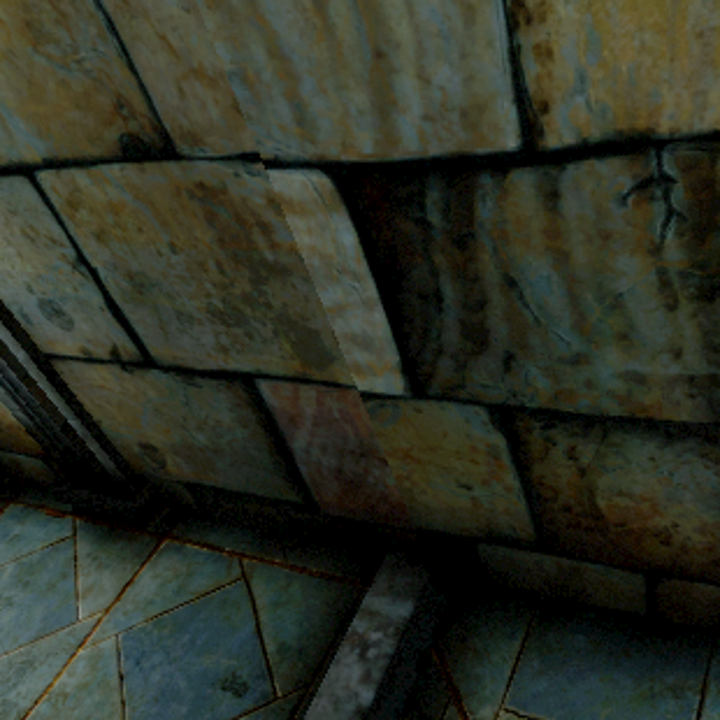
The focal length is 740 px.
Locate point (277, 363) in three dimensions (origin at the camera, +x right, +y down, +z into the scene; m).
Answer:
(-0.21, 0.02, 2.11)

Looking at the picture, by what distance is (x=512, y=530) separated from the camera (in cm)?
212

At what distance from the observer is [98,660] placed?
2652 millimetres

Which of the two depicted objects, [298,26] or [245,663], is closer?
[298,26]

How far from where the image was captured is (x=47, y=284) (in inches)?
93.5

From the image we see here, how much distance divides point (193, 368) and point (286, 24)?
1.15 meters

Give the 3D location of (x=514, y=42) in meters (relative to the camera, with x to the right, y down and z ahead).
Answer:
(0.26, -0.50, 1.24)

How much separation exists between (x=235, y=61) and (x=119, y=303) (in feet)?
3.13

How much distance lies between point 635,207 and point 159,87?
39.3 inches

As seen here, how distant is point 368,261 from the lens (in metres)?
1.70

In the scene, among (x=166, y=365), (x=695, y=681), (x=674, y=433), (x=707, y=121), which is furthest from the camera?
(x=166, y=365)

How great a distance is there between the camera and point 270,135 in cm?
160

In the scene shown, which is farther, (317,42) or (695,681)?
(695,681)

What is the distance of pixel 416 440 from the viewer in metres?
2.04

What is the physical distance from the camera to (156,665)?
2553mm

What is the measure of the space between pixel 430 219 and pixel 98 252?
1.03 metres

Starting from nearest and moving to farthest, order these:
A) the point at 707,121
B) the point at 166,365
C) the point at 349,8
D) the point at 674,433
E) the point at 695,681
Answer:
1. the point at 707,121
2. the point at 349,8
3. the point at 674,433
4. the point at 695,681
5. the point at 166,365

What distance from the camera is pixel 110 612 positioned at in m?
2.82

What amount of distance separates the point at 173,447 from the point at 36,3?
1462 millimetres

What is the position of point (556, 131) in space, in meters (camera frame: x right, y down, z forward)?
(0.34, -0.38, 1.29)

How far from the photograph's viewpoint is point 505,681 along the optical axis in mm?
2077

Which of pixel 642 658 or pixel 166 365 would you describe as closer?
pixel 642 658

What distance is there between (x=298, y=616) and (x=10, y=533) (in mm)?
1542
